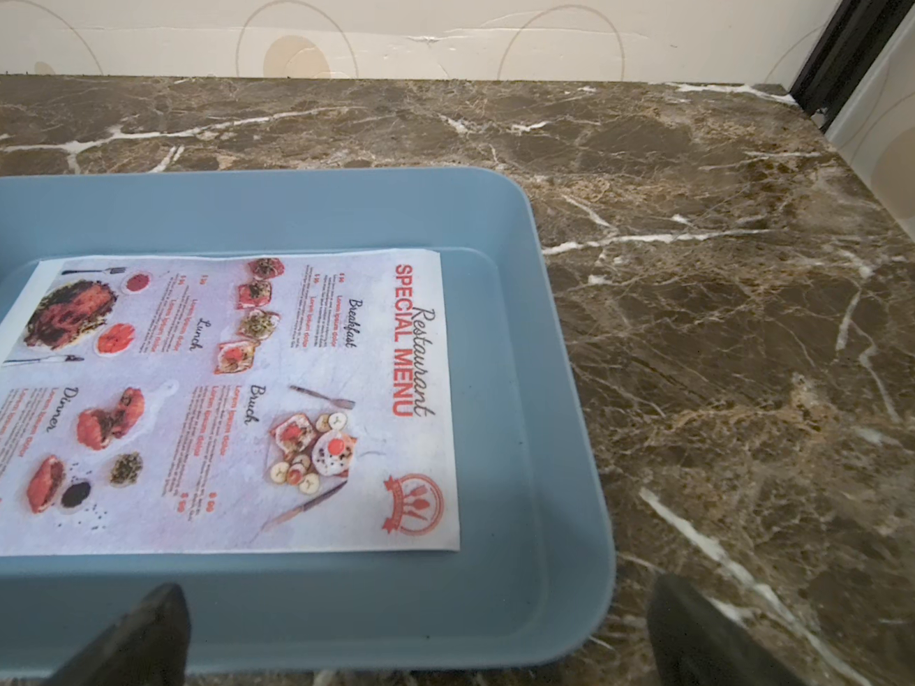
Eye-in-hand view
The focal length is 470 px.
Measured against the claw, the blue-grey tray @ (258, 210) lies left.
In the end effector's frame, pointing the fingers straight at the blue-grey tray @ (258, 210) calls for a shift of 8.1 centimetres to the left and 3.7 centimetres up.
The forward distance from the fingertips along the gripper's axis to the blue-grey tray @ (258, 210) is 16.9 centimetres.
